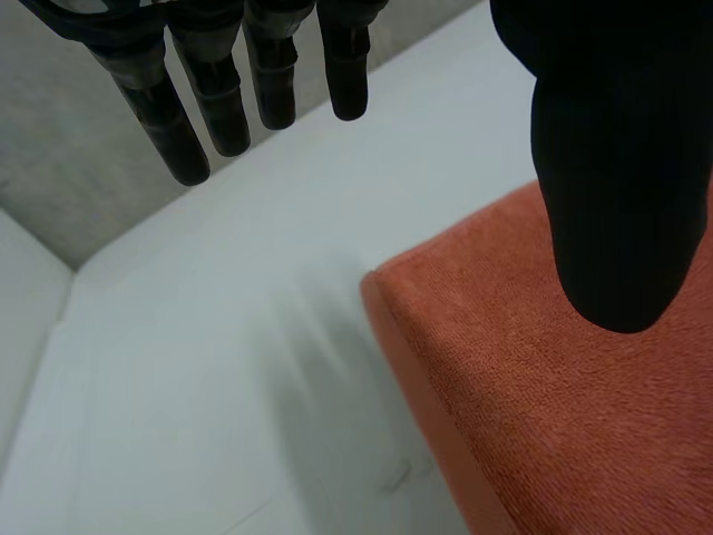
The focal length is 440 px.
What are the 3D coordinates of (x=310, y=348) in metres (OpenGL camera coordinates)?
(-0.030, -0.049, -0.278)

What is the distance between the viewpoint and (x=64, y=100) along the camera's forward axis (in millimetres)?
550

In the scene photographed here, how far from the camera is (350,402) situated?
0.234 meters

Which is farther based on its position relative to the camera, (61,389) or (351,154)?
(351,154)

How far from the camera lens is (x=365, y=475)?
7.94 inches

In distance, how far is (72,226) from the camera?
61.9cm

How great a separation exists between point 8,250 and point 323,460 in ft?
1.719

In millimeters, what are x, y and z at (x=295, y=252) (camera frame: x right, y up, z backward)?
(-52, 16, -373)

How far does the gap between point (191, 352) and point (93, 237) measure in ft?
1.358

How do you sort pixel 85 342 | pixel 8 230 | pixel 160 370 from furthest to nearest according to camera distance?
pixel 8 230
pixel 85 342
pixel 160 370

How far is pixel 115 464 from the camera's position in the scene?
0.914ft

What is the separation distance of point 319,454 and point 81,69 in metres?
0.574

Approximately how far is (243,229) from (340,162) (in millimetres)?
126

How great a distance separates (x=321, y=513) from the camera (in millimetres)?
197

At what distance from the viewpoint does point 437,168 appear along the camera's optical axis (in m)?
0.370

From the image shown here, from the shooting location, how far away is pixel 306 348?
0.280 meters

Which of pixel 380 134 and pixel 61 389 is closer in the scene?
pixel 61 389

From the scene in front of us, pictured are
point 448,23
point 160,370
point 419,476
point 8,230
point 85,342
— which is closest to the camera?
point 419,476

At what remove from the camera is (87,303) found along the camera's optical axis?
51.0 cm

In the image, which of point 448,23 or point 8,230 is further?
point 448,23

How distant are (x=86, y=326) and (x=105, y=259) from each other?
6.76 inches

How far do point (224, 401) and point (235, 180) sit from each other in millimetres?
383

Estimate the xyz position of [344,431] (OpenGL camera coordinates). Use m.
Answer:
(-0.006, -0.082, -0.222)
